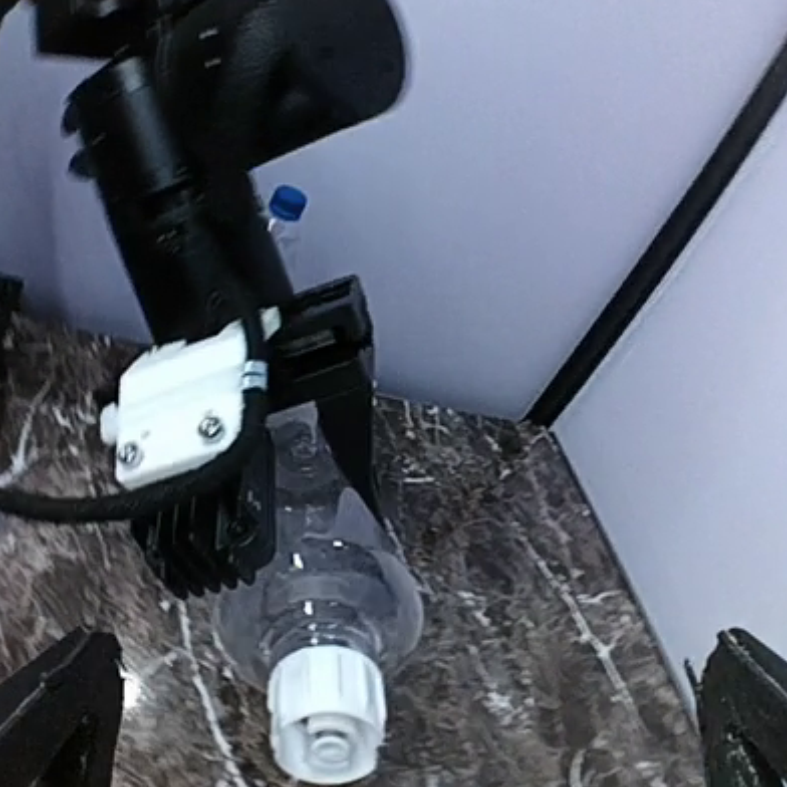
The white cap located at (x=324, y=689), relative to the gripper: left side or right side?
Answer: left
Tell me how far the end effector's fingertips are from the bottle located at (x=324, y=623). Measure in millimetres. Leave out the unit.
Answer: 95
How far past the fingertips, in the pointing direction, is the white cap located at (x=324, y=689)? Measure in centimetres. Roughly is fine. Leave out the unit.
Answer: 4
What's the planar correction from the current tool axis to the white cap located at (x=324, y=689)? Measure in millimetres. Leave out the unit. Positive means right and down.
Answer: -23, 63
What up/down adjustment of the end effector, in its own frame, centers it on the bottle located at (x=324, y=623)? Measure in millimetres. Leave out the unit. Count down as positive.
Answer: 65
